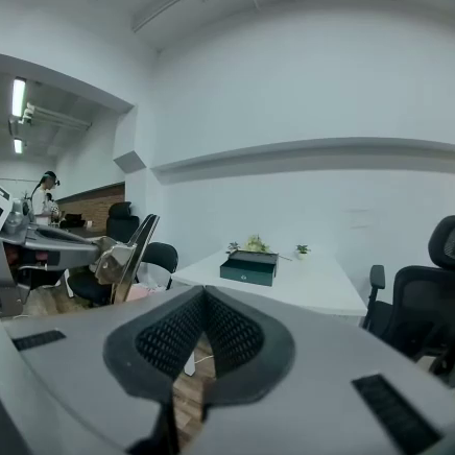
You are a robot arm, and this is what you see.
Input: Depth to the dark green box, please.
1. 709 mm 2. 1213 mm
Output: 1
